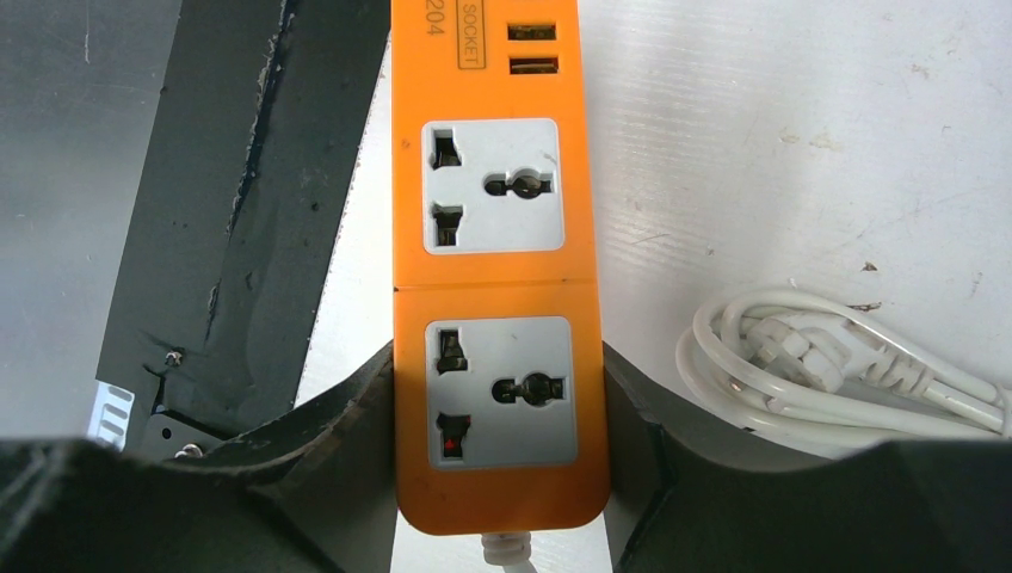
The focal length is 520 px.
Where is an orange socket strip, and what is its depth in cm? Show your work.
Pixel: (500, 453)
Edge pixels: (393, 268), (594, 262)
Span in pixels = √((594 - 393)² + (268 - 262)²) = 201 px
True span ≈ 4.9 cm
Depth = focal length × true span / span in pixels = 520 × 4.9 / 201 = 12.7 cm
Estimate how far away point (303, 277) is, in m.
0.266
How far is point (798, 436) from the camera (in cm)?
20.9
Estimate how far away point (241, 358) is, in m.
0.276
